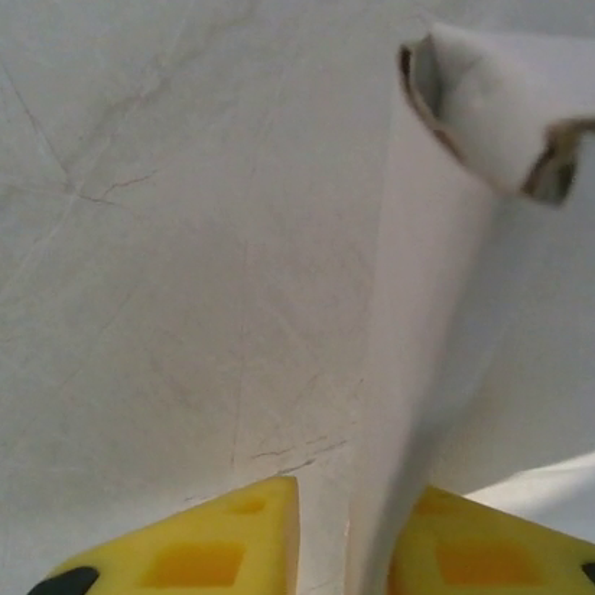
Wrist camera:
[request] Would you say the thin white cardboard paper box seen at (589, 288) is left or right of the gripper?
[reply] Right.
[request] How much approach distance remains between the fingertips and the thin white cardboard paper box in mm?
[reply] 50 millimetres.
